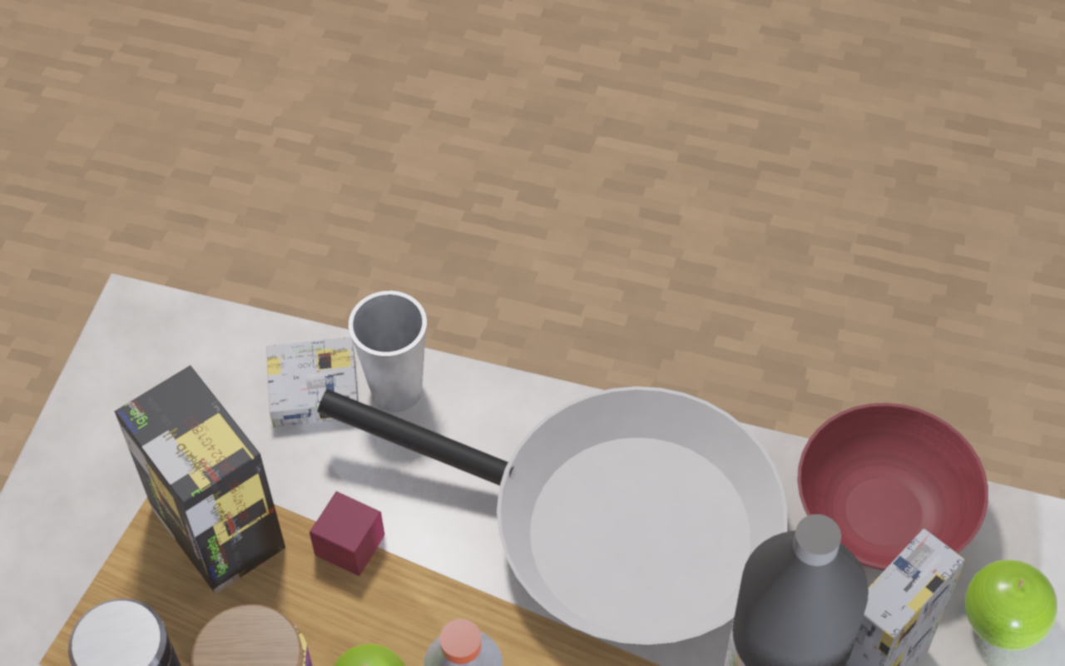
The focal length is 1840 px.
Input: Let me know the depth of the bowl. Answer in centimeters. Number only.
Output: 158
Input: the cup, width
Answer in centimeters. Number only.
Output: 6
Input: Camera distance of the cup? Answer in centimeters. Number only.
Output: 161
